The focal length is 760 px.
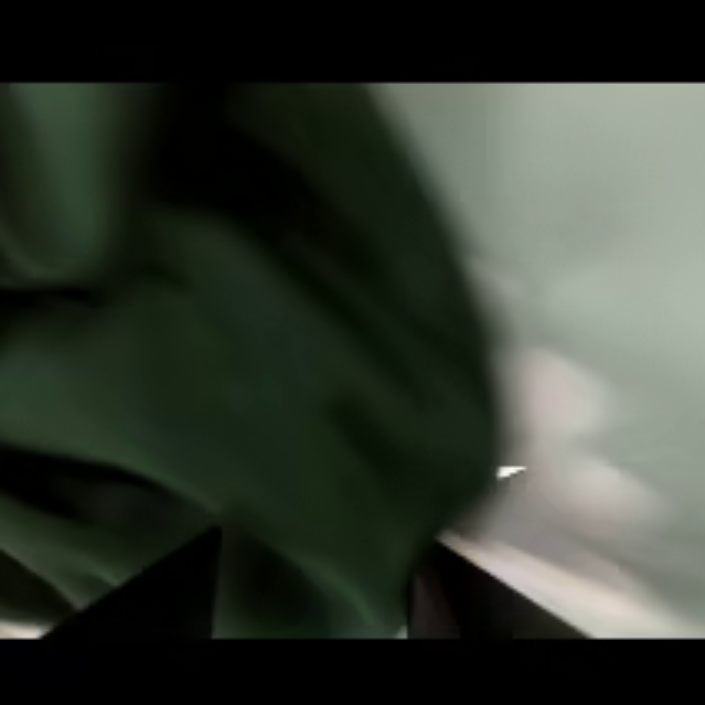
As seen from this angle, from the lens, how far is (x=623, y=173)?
0.115 metres

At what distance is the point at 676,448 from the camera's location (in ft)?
0.417

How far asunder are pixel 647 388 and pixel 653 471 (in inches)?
0.62

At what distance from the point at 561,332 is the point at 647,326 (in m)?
0.015

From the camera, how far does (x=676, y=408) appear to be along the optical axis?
12.4cm

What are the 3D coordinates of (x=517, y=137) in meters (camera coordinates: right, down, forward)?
(0.026, -0.034, 0.124)

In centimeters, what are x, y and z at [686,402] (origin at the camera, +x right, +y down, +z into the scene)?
(5.2, 0.8, 12.3)

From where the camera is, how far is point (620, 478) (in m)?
0.137

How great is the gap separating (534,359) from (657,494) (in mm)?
31

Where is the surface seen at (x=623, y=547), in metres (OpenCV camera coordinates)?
(0.050, 0.036, 0.142)

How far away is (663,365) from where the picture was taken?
12.3cm

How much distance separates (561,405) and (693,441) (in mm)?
23

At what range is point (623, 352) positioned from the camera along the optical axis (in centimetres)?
12.6

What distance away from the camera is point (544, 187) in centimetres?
12.4

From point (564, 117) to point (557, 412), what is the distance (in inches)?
2.02

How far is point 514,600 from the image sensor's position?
14.6cm

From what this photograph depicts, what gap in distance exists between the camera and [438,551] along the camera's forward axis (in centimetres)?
17.7

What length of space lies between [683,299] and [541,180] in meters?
0.028
